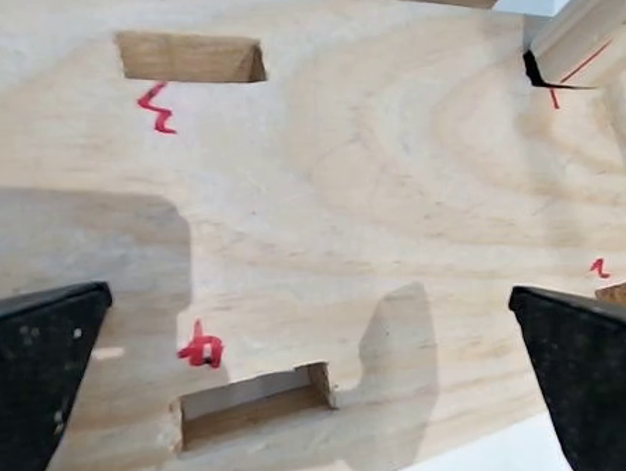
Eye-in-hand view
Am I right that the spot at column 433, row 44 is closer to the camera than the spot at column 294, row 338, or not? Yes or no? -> No
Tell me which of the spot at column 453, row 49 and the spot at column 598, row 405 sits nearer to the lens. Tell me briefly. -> the spot at column 598, row 405
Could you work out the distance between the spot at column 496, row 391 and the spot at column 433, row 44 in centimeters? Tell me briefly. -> I get 11.4 centimetres.
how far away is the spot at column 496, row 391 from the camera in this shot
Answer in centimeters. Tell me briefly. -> Around 12.2 centimetres.
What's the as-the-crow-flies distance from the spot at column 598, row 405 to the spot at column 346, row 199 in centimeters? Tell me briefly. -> Somewhere around 7.7 centimetres.
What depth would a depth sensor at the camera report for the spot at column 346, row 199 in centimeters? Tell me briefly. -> It's 12.4 centimetres away.
